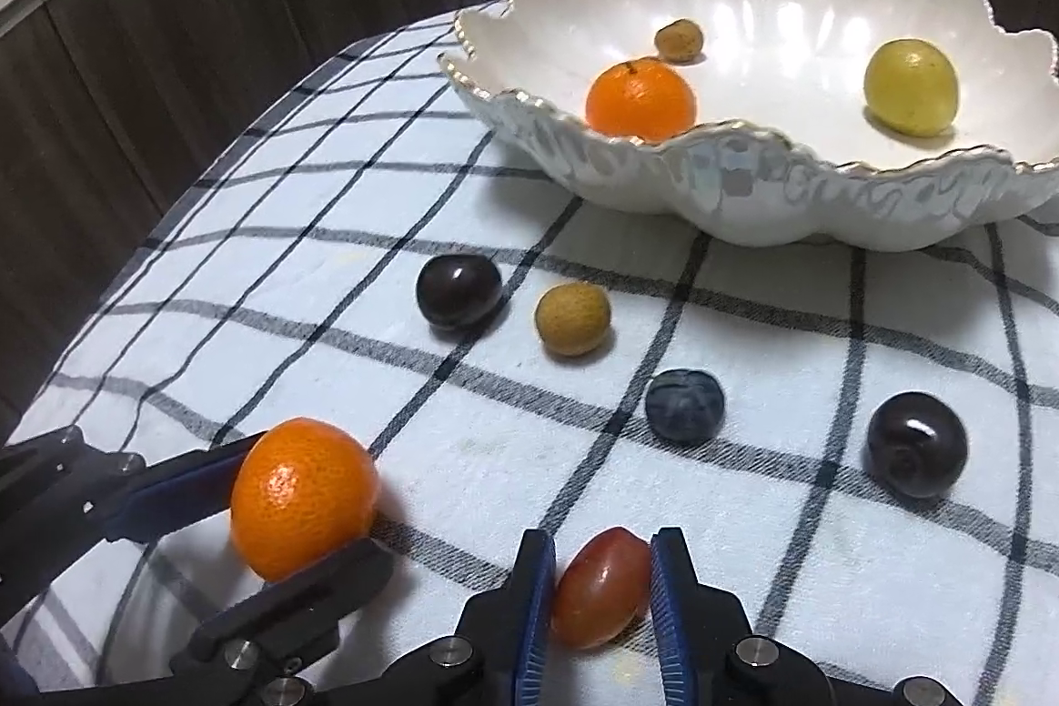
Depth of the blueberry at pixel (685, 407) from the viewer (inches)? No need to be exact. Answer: Close to 6 inches.
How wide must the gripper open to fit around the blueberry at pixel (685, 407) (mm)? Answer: I'd put it at 22 millimeters.
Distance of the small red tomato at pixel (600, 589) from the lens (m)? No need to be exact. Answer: Looks like 0.11 meters.
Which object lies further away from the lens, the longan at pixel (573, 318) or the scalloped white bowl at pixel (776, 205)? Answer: The longan is deeper.
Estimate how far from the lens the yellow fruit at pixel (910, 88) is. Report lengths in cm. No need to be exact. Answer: That's 19 centimeters.
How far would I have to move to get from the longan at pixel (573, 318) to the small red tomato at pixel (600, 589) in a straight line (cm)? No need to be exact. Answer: My estimate is 8 centimeters.
